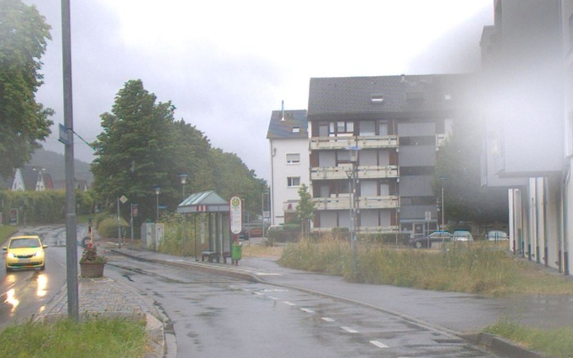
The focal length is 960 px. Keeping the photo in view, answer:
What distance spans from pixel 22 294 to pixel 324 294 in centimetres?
2289

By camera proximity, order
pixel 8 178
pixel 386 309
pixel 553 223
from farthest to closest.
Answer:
pixel 8 178 → pixel 553 223 → pixel 386 309

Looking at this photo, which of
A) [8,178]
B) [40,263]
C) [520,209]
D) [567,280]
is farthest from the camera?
[8,178]

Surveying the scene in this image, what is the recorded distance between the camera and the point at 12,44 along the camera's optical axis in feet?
175

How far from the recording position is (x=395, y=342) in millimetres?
13103

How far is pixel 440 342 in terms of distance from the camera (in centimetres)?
1326

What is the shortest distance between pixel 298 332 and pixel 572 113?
1663cm

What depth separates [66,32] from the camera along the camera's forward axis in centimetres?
1259

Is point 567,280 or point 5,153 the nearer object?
point 567,280

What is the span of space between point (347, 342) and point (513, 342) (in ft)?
8.62

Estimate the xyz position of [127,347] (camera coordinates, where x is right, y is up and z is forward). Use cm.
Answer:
(-177, -180, 1087)

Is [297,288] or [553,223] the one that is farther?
[553,223]

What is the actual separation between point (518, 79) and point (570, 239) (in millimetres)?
5181

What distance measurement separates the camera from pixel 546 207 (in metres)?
34.8

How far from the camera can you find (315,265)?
123ft

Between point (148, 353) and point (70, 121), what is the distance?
326 cm

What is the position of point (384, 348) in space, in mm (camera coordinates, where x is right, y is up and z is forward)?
(1283, -2138, 12492)

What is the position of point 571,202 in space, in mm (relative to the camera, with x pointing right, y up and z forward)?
(8720, -676, 28768)

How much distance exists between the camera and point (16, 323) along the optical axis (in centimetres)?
1236

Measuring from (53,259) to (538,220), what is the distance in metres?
21.4

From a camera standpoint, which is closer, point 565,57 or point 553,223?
point 565,57

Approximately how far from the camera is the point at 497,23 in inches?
1366

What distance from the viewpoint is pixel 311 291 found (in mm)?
25464
